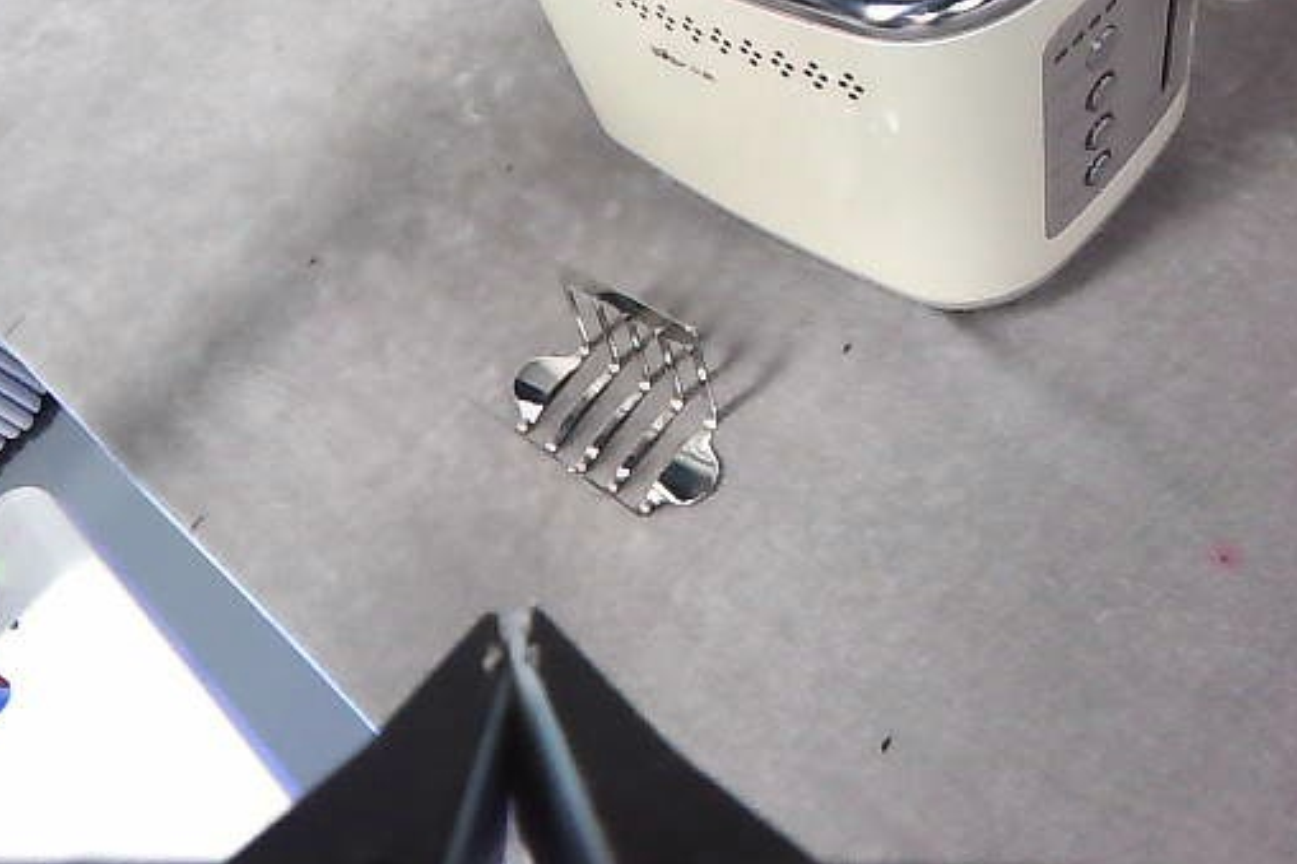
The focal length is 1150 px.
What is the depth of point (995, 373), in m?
0.461
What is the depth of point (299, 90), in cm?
70.6
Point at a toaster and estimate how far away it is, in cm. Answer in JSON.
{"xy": [877, 95], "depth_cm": 36.3}
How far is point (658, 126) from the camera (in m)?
0.503
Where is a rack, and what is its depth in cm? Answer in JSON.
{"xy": [623, 406], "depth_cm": 51.8}
